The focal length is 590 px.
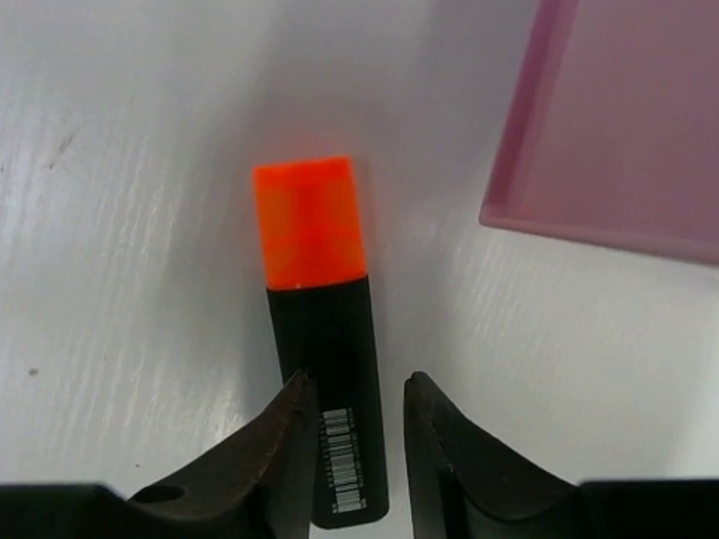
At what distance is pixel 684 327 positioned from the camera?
17.8cm

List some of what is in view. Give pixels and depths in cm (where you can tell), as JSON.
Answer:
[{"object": "orange highlighter", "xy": [315, 311], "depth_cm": 15.3}, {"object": "open pink drawer", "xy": [687, 103]}]

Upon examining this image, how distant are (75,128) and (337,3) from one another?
77 mm

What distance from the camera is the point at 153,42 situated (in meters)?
0.156

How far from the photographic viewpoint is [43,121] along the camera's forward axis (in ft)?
0.512

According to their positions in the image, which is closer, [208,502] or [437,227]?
[208,502]

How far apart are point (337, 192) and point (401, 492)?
9.4 cm

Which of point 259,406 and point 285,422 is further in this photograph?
point 259,406

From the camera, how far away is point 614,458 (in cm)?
18.2

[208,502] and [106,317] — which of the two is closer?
[208,502]

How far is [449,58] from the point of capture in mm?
163

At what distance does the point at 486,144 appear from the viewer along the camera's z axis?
0.166m

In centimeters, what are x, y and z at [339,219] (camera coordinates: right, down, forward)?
(-0.5, -1.3, 15.2)

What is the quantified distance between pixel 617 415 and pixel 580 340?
0.028 m

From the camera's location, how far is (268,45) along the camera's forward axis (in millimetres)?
158

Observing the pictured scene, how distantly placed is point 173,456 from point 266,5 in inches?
5.07

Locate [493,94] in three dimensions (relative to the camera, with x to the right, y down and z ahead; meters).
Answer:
(0.037, -0.049, 0.165)

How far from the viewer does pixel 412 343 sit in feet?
0.563
